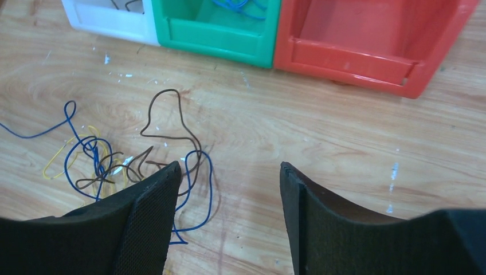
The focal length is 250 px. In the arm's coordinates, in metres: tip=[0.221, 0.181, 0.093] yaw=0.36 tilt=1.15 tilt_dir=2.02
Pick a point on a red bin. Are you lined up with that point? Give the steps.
Red bin: at (373, 44)
Where the gripper would land if lowered vertically: (252, 181)
Error right in the picture: about 0.121 m
Error up in the picture: about 0.128 m
Picture right, in the arm's axes = (cos(yaw), sin(yaw)) = (cos(0.36), sin(0.36)) = (0.936, 0.352)
Picture up, in the arm's axes = (-sin(yaw), cos(yaw)) = (-0.352, 0.936)
Move = error right * picture right + error up * picture up = 0.121 * (0.936, 0.352) + 0.128 * (-0.352, 0.936) = (0.068, 0.162) m
New position = tip + move = (0.221, 0.181) + (0.068, 0.162) = (0.289, 0.343) m
Distance to move = sqrt(0.068^2 + 0.162^2) = 0.176 m
Lined up (within 0.02 m)? 0.176 >= 0.02, so no
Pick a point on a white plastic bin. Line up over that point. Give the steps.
White plastic bin: at (95, 16)
Where the gripper would land if lowered vertically: (252, 181)
Error right in the picture: about -0.163 m
Error up in the picture: about 0.174 m
Picture right, in the arm's axes = (cos(yaw), sin(yaw)) = (cos(0.36), sin(0.36)) = (0.936, 0.352)
Picture up, in the arm's axes = (-sin(yaw), cos(yaw)) = (-0.352, 0.936)
Move = error right * picture right + error up * picture up = -0.163 * (0.936, 0.352) + 0.174 * (-0.352, 0.936) = (-0.214, 0.105) m
New position = tip + move = (0.221, 0.181) + (-0.214, 0.105) = (0.007, 0.286) m
Distance to move = sqrt((-0.214)^2 + 0.105^2) = 0.238 m
Lined up before the move (within 0.02 m)? 0.238 >= 0.02, so no
